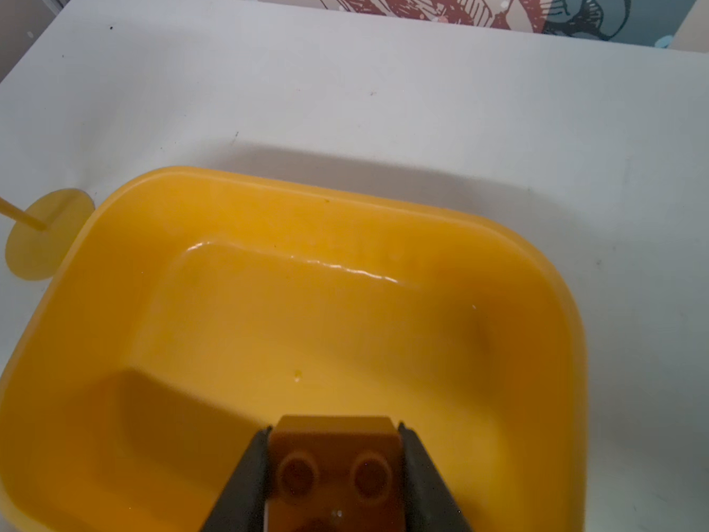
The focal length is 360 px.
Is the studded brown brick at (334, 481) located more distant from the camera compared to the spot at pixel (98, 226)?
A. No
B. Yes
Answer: A
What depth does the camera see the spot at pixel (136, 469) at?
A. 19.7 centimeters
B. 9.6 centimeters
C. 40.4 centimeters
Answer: A
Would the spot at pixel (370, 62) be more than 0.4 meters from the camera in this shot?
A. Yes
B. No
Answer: B
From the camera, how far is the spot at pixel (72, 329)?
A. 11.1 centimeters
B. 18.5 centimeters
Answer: B
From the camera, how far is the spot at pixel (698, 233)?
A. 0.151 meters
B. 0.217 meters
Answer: B
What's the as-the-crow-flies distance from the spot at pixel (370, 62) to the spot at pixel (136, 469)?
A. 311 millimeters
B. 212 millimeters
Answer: A
